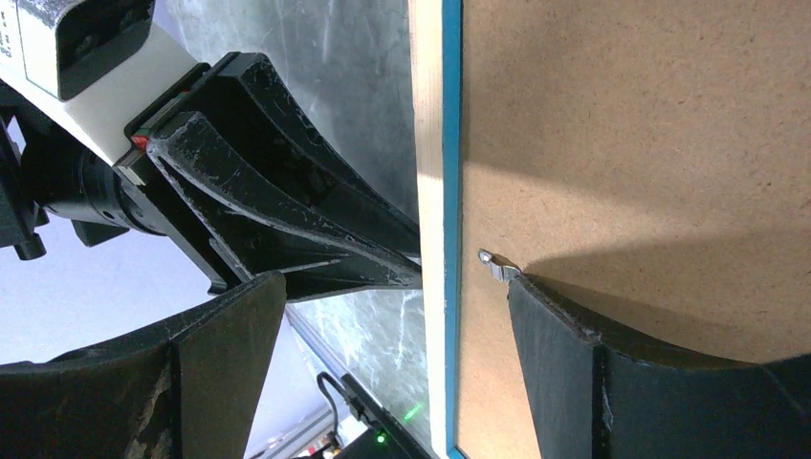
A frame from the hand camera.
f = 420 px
Input: Is the arm lined up on the small metal clip, give or take 20 mm? Yes or no?
Output: No.
Input: In the left-right direction, how far is the brown backing board located at (637, 99) from the fingers, in mm?
Output: 55 mm right.
